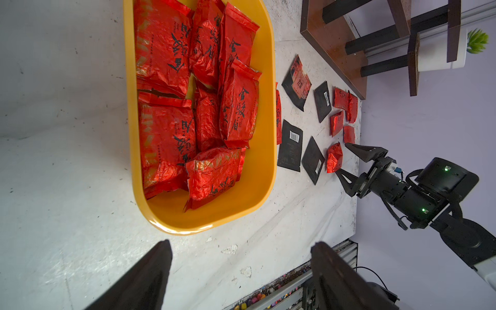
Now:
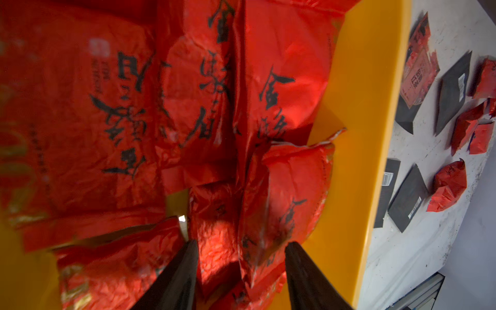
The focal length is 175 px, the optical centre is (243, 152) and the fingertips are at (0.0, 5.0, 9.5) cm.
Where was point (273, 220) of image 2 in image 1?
[235, 94]
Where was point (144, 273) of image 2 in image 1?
[176, 120]
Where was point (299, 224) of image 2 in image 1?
[247, 103]
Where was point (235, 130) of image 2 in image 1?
[220, 59]
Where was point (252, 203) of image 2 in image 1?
[228, 87]
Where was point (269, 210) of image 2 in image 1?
[233, 90]
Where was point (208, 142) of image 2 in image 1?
[210, 60]
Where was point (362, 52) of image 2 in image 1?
[263, 45]
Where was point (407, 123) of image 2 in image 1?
[300, 106]
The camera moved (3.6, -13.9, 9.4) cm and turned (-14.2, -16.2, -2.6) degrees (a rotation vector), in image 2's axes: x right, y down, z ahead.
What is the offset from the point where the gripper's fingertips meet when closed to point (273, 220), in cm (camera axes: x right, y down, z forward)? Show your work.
Same point in image 1: (235, 94)
Lens distortion: small
Without the rotation = (235, 94) rotated by (14.2, 16.2, 2.6) degrees = (292, 38)
Parallax in y = 38 − 220 = -182 px
Pixels from centre = 38 − 152 = -114 px
Depth = (focal length × move down − pixels from centre × move ahead) ÷ parallax = (175 × (-13.9) − (-114) × 9.4) ÷ (-182) = (-2432.5 − (-1071.6)) ÷ (-182) = -1360.9 ÷ (-182) = 7.5 cm
Right of the camera ≈ 1.3 cm
Down from the camera ≈ 2.7 cm
Offset = (right, down, depth) − fingertips = (1.3, 2.7, 7.5) − (0.0, 5.0, 9.5) = (1.3, -2.3, -2.0) cm
Would the fingertips close on that exact spot? no
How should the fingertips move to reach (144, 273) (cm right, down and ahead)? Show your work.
Same point in image 1: (176, 120)
Lens distortion: small
Without the rotation = (176, 120) rotated by (14.2, 16.2, 2.6) degrees = (228, 74)
Parallax in y = 74 − 273 = -199 px
Pixels from centre = 74 − 152 = -78 px
Depth = (focal length × move down − pixels from centre × move ahead) ÷ parallax = (175 × (-13.9) − (-78) × 9.4) ÷ (-199) = (-2432.5 − (-733.2)) ÷ (-199) = -1699.3 ÷ (-199) = 8.5 cm
Right of the camera ≈ -4.9 cm
Down from the camera ≈ 5.5 cm
Offset = (right, down, depth) − fingertips = (-4.9, 5.5, 8.5) − (0.0, 5.0, 9.5) = (-4.9, 0.5, -1.0) cm
Would the fingertips close on that exact spot? maybe
